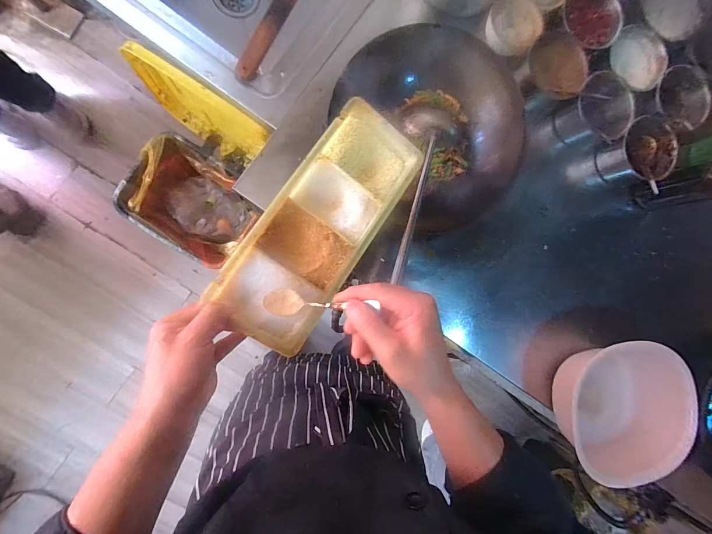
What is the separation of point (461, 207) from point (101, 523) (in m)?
0.66

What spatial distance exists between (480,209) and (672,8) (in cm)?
50.0

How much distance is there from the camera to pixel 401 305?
1.037 feet

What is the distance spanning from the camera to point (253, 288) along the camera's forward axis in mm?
388

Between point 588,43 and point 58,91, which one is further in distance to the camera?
point 58,91

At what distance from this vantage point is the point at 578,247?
2.341ft

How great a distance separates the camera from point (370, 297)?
0.33 m

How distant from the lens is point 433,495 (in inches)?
11.21

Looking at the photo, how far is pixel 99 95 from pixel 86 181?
0.36m

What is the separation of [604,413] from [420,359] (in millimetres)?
711

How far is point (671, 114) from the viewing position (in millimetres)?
696

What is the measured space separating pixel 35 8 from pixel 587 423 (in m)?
2.27

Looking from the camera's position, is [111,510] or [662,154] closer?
[111,510]

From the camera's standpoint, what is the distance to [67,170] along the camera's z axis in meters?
1.28

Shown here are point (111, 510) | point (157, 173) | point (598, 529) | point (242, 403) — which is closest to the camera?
point (111, 510)

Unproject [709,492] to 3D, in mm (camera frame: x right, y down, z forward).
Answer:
(823, 525, 764)

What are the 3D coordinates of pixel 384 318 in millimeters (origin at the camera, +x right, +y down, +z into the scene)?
(28, 50, 320)

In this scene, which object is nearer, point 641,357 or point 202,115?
point 641,357

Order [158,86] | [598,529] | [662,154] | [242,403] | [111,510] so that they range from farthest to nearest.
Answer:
[598,529] → [158,86] → [662,154] → [242,403] → [111,510]

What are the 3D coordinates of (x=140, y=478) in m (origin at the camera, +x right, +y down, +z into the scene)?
(-0.190, 0.186, 0.289)

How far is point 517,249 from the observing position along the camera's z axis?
2.268ft

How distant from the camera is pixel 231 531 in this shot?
0.791ft

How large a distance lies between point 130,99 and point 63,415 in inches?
51.32
